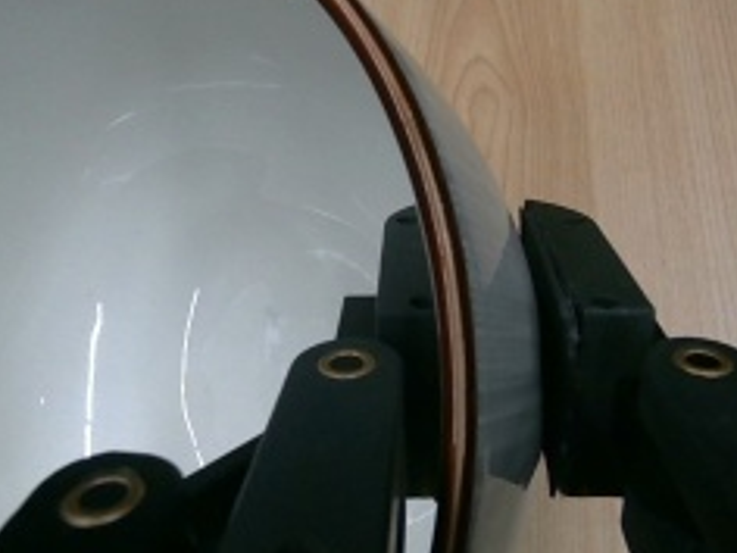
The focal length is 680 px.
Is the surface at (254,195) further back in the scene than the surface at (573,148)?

no

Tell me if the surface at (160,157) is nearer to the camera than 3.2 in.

no

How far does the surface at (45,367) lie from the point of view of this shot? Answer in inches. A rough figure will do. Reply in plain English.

By my estimate, the surface at (45,367) is 7 in from the camera.

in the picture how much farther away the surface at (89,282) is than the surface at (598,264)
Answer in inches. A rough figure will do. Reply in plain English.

Relative to the surface at (598,264), the surface at (89,282) is further back by 4 in.

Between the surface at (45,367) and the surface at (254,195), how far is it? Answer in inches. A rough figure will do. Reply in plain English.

The actual distance between the surface at (254,195) and the surface at (45,367) is close to 3 in.

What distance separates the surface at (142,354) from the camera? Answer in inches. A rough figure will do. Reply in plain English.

From where the picture was taken, the surface at (142,354) is about 8 in away.

